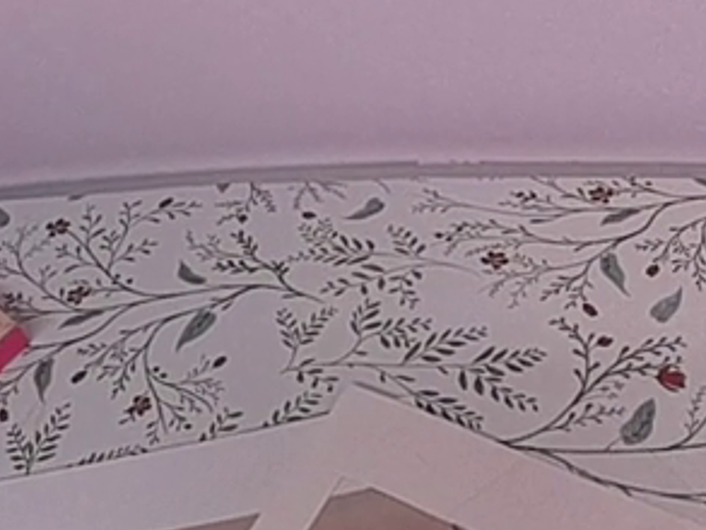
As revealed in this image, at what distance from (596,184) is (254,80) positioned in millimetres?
233

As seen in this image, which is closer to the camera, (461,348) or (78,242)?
(461,348)

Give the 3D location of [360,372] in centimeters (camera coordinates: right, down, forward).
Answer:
(0.4, 5.7, 43.4)

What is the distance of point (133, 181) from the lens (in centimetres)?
57.6

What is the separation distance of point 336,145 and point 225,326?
16.5 cm

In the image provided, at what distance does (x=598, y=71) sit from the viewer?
503mm

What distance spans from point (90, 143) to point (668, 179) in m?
0.406

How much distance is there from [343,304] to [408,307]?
0.038 meters

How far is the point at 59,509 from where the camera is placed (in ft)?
1.267

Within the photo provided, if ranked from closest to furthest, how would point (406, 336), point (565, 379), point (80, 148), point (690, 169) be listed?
1. point (565, 379)
2. point (406, 336)
3. point (690, 169)
4. point (80, 148)

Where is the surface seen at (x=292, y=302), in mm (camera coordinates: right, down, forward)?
(-35, 22, 475)

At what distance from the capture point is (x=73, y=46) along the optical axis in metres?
0.516

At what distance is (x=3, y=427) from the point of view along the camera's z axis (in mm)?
431

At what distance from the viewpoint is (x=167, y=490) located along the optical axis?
39.0 centimetres

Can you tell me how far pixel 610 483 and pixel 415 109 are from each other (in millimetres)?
275

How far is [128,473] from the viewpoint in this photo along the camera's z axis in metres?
0.399

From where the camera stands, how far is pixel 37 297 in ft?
1.652

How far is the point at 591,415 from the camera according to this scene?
40.0 cm

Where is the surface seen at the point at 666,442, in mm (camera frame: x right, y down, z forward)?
(158, 84, 385)

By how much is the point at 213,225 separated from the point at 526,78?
22.5 cm

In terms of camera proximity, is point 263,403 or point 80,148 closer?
point 263,403

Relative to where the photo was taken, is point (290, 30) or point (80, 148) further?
point (80, 148)

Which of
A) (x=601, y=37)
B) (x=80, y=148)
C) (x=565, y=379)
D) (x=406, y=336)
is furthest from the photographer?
(x=80, y=148)
